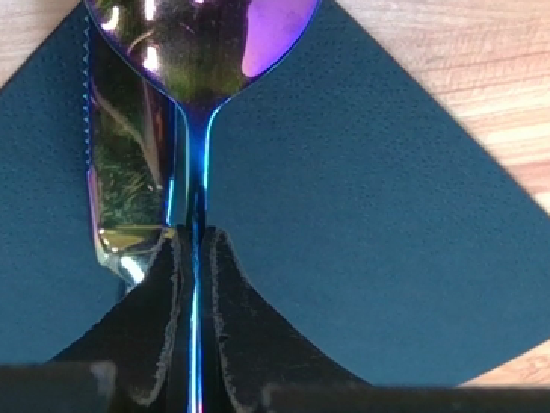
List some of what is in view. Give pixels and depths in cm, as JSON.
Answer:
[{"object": "gold-purple serrated utensil", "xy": [127, 170], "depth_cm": 14.8}]

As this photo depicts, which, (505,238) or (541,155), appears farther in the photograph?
(505,238)

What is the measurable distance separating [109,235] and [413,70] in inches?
3.26

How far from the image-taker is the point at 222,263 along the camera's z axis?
11.7 centimetres

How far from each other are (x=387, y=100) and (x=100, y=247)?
80mm

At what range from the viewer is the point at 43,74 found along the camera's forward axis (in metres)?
0.131

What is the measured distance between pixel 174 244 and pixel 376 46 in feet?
0.202

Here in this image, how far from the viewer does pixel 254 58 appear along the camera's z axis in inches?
4.45

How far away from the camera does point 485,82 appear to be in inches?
6.15

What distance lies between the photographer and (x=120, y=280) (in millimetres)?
182

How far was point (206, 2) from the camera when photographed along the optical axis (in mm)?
106

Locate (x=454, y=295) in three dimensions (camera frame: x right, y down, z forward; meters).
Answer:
(0.056, 0.028, 0.216)

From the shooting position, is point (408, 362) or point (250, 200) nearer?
point (250, 200)

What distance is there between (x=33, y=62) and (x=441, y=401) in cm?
11.7

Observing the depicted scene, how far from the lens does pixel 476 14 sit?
0.466 ft

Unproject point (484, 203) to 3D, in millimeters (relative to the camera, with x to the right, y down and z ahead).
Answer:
(57, -1, 186)

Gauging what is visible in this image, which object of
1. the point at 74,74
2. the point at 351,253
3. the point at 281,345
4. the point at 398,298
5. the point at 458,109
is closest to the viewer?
the point at 281,345

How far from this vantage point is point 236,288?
0.106 meters
